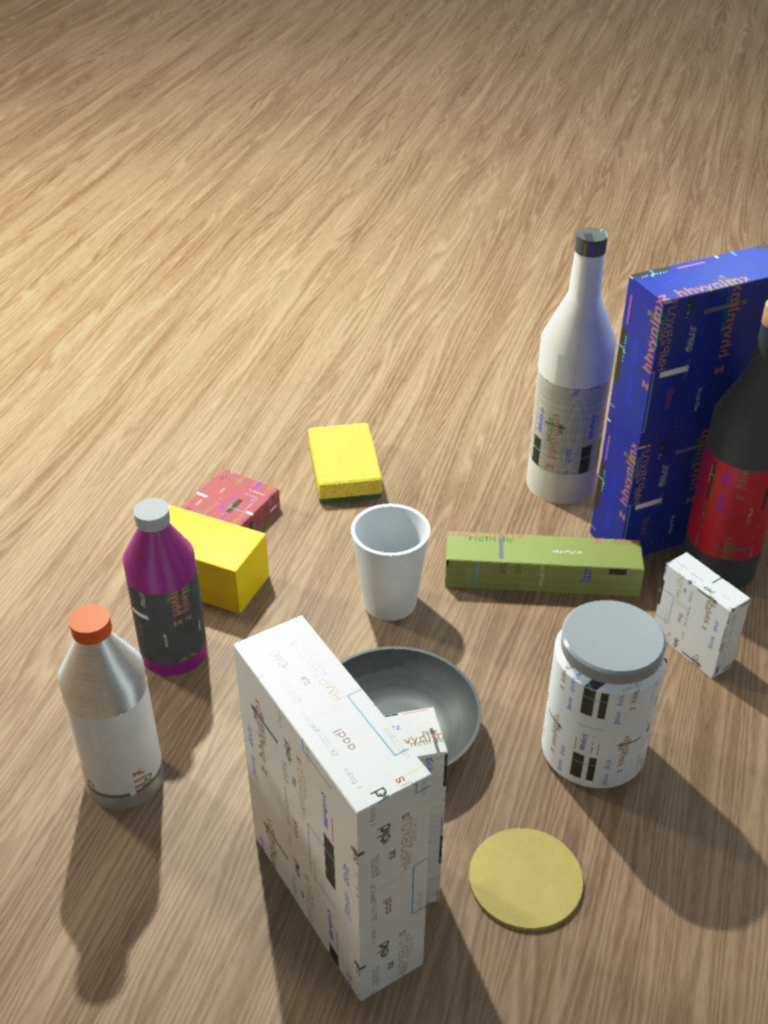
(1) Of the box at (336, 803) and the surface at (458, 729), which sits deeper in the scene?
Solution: The surface at (458, 729) is farther.
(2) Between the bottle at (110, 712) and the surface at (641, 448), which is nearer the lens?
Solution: The bottle at (110, 712) is closer to the camera.
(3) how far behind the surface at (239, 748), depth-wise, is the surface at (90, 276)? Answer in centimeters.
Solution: Around 65.7 cm deeper.
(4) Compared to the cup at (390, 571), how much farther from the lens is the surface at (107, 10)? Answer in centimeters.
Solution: The gap is 156.2 cm.
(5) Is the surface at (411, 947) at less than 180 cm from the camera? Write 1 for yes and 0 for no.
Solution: 1
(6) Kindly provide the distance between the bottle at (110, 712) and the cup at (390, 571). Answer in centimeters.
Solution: Roughly 30.4 cm.
